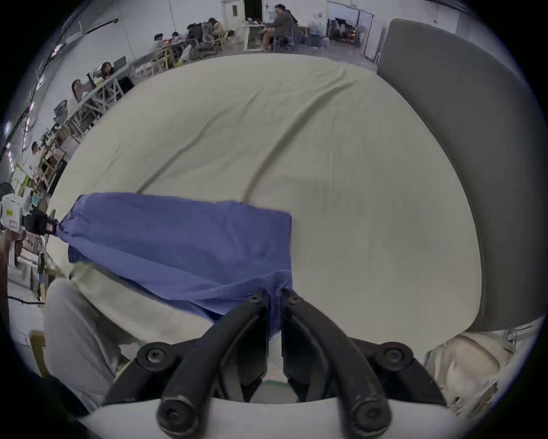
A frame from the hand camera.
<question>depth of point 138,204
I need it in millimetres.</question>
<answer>245 mm from the camera.</answer>
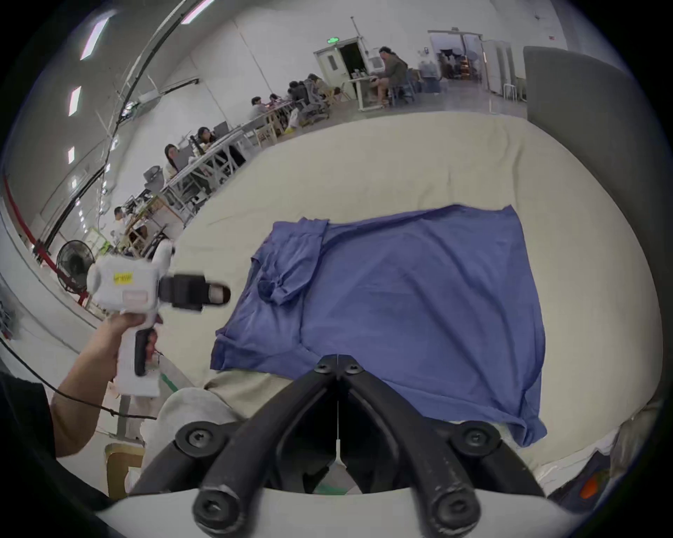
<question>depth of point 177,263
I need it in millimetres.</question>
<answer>677 mm from the camera.</answer>
